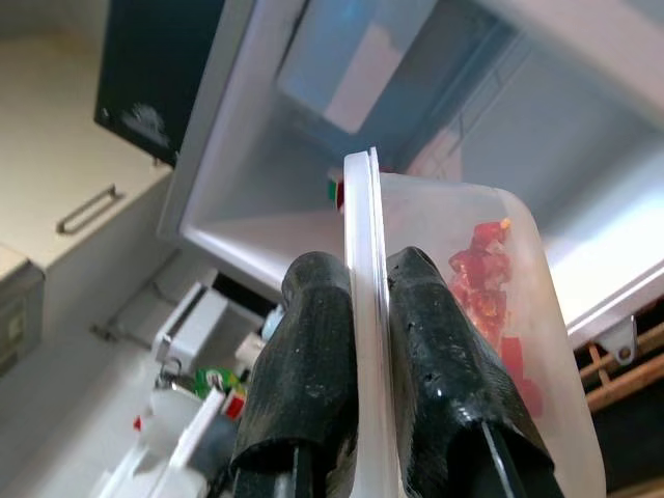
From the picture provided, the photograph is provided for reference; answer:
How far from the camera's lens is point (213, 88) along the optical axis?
0.383m

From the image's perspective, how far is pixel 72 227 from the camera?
1094mm

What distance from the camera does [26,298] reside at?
1.056m

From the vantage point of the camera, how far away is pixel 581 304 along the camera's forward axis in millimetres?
417

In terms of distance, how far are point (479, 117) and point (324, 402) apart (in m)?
0.496

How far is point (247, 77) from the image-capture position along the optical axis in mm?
392

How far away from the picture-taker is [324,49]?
40.9 centimetres

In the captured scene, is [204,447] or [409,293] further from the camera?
[204,447]

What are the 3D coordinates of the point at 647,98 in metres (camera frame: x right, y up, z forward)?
(0.178, 0.082, 0.235)

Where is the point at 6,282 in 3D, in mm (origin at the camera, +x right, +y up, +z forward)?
(-791, -96, 1010)

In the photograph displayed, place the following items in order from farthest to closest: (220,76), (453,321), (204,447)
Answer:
(204,447), (220,76), (453,321)

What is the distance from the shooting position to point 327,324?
6.7 cm

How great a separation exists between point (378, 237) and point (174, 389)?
1018 millimetres

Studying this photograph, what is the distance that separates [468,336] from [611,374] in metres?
0.435

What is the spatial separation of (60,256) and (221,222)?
73.7cm

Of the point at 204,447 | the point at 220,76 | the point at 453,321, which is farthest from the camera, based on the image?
the point at 204,447

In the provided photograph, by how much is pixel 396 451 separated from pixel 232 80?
0.372 m

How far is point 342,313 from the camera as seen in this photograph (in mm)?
71

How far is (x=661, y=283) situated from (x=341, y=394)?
0.406m

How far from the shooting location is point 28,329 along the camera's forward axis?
117.2 cm

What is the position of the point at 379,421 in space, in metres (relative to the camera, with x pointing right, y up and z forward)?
(0.008, -0.031, 0.073)

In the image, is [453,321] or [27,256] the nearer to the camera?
[453,321]

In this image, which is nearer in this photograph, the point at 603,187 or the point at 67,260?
the point at 603,187
